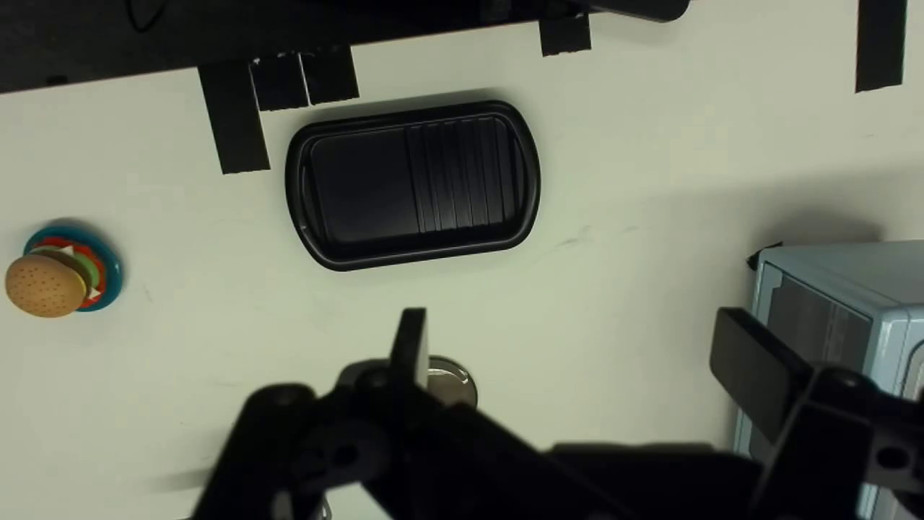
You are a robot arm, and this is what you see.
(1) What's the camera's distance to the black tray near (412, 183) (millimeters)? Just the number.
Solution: 551
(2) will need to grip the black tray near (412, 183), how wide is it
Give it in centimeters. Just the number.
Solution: 15
